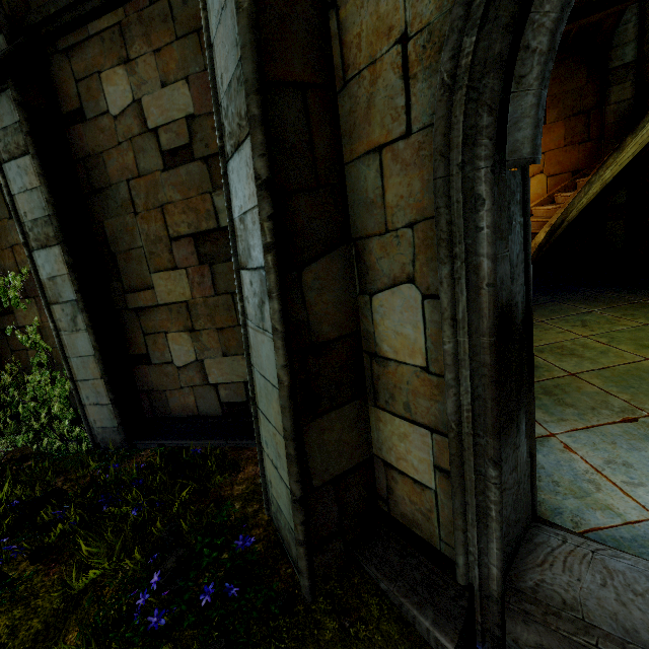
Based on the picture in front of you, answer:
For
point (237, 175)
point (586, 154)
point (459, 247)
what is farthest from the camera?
point (586, 154)

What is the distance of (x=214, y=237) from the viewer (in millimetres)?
4262

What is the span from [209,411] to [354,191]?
4004 millimetres

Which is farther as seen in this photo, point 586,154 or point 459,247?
point 586,154

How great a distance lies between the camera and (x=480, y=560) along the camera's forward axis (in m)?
2.01

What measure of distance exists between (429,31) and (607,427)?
4.16m

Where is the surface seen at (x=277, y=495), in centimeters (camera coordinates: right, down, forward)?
(-40, 145, 276)

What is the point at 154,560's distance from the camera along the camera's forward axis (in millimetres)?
2760

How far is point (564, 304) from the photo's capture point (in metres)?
7.56

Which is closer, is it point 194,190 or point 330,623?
point 330,623

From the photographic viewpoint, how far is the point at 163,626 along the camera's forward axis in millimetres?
2285

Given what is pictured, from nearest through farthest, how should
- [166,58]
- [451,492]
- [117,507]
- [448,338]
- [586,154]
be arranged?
[448,338], [451,492], [117,507], [166,58], [586,154]

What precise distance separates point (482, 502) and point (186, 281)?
421cm

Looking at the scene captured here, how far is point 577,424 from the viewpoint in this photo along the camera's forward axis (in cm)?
370

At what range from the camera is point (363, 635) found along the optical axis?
224cm

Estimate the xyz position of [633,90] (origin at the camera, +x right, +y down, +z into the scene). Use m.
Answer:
(6.84, -5.17, 7.18)

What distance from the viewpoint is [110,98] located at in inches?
167

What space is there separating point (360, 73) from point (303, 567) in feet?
10.8

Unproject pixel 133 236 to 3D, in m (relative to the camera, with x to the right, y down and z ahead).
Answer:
(-2.71, -1.24, 4.61)

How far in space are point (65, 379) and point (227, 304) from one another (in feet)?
10.2

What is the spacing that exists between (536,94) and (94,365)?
558cm

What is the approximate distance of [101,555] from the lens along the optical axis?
288cm

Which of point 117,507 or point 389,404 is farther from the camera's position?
point 117,507
